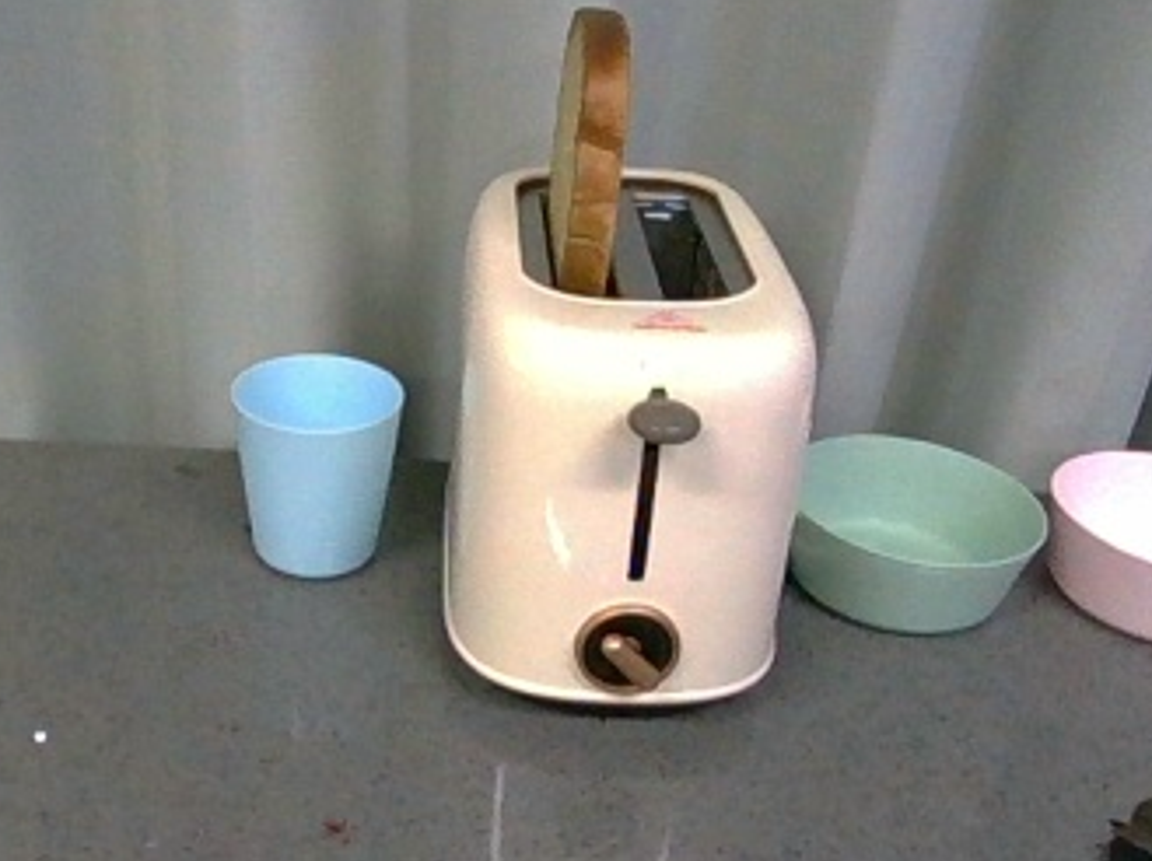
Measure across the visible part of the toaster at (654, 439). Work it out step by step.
Real size ≈ 12.6 cm
Edges: (460, 424), (802, 452)
Size in pixels = √((802 - 460)² + (452 - 424)²) = 343 px
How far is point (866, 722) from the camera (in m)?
0.577
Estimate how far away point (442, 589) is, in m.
0.656
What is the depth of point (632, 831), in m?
0.516
